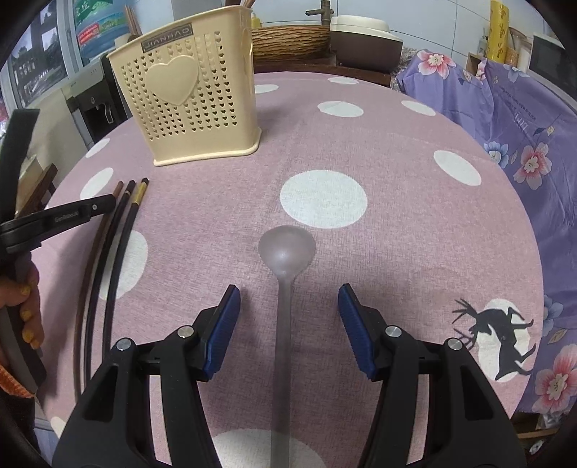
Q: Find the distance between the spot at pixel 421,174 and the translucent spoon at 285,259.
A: 169 mm
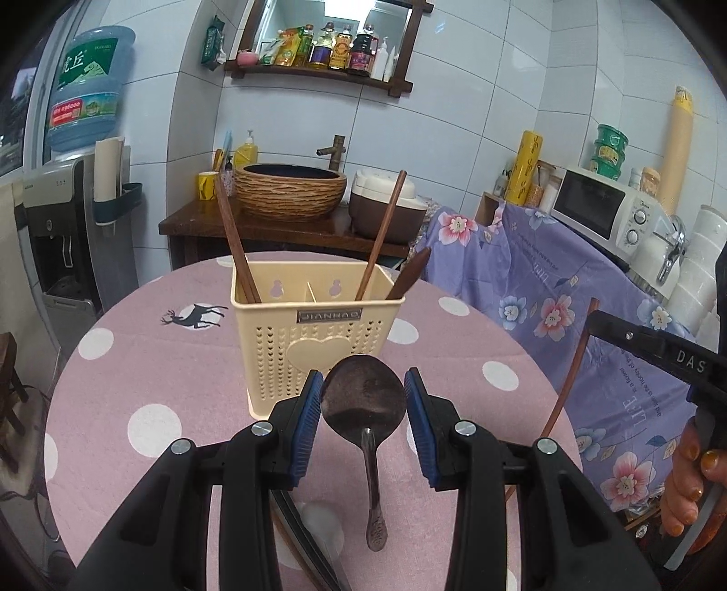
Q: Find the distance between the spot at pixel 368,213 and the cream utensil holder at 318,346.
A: 602 mm
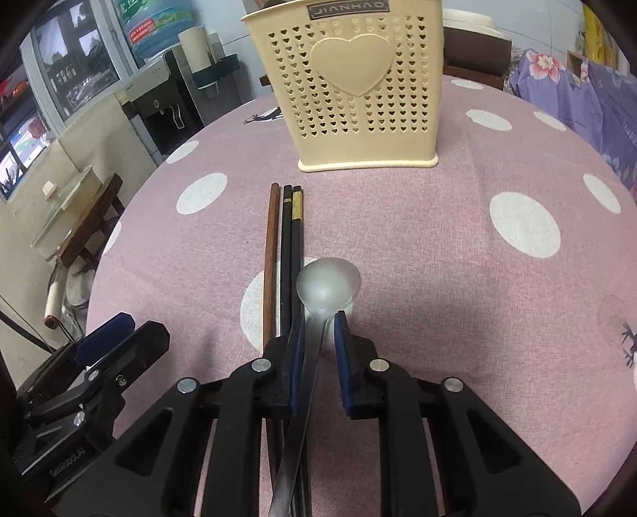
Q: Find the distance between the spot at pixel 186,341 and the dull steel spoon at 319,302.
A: 98 mm
